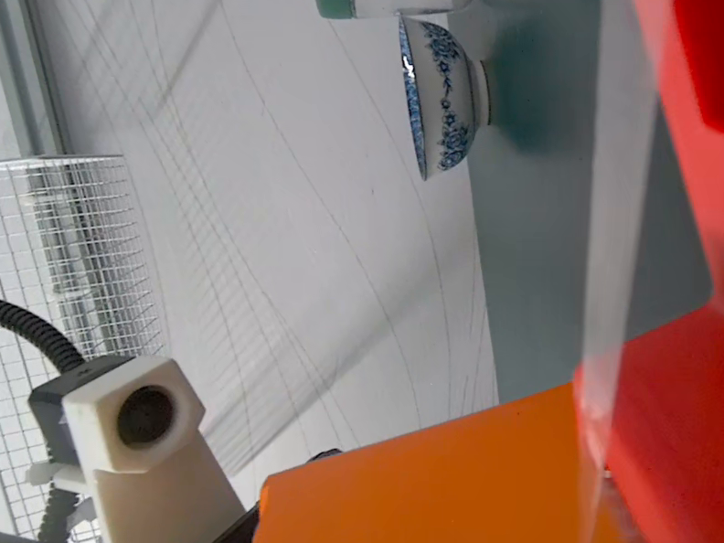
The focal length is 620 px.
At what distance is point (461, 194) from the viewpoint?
717 millimetres

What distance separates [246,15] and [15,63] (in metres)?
0.202

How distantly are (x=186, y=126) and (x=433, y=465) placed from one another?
1.983ft

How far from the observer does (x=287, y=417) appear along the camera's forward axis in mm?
767

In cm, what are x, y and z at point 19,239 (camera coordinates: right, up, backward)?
(-30.0, 2.8, -72.3)

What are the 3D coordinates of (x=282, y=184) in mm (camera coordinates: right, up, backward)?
(-73, 88, -728)

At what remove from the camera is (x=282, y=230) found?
2.413 ft

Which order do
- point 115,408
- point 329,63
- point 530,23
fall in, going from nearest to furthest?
point 115,408 → point 530,23 → point 329,63

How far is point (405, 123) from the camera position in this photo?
71.2 centimetres

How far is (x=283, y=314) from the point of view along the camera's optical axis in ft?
2.461

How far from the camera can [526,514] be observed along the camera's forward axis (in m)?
0.154

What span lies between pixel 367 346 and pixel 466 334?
0.114m

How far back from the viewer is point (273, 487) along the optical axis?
0.201m

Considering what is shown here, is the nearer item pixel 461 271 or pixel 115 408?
pixel 115 408

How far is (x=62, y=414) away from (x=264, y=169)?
1.596 ft

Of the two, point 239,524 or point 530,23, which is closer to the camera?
point 239,524

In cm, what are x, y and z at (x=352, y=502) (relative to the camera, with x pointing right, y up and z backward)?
(-0.1, -6.0, -18.3)

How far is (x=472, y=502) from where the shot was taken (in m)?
0.165

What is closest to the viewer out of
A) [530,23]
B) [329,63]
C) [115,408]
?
[115,408]

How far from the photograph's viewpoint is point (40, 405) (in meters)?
0.272

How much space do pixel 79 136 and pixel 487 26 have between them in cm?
45.5

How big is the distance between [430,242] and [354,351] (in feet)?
0.480

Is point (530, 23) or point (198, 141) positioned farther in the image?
point (198, 141)
